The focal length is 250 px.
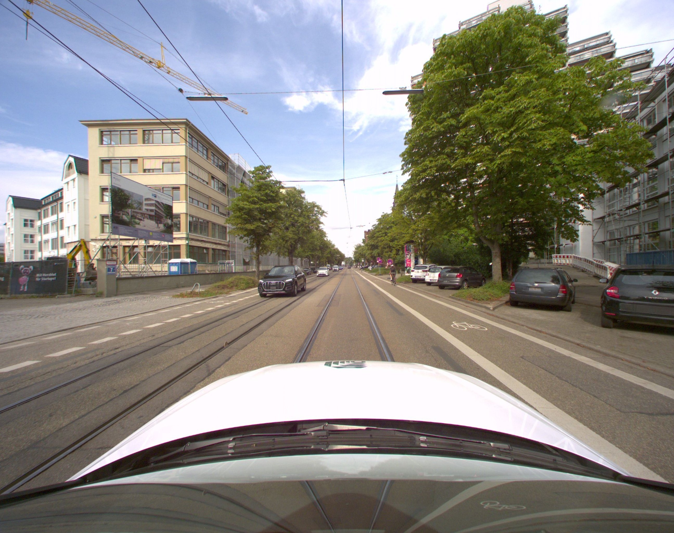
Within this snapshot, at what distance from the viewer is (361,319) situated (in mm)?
7107

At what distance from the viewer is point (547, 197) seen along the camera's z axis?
15359 mm

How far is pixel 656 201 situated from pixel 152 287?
105 feet

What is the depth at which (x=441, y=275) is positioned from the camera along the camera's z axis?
15656mm

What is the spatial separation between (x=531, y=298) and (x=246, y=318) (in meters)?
9.19

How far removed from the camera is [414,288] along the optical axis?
17.4 metres

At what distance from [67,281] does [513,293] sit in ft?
68.9

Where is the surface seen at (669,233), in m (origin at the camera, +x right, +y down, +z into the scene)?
(19.42, -1.87, 14.93)

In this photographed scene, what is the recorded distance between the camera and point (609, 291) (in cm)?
605

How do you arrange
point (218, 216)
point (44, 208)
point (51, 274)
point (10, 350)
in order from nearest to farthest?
point (10, 350), point (51, 274), point (218, 216), point (44, 208)

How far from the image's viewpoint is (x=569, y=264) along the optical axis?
22.7 m

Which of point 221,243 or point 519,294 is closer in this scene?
point 519,294

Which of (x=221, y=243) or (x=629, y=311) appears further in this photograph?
(x=221, y=243)

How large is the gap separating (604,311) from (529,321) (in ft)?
4.86

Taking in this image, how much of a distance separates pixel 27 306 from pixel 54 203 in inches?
2915

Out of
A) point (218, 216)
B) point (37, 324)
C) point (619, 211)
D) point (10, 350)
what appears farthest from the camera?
point (218, 216)

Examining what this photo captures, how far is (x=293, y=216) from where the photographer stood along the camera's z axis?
34.9 metres

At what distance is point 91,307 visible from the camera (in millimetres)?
10411

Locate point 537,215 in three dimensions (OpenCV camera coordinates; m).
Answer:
(12.22, -3.05, 15.79)

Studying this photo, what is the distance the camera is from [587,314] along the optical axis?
303 inches

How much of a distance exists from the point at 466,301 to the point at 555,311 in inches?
110

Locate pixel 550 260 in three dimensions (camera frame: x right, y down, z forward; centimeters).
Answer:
(2332, -51, 2811)

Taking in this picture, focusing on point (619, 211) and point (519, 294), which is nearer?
point (519, 294)
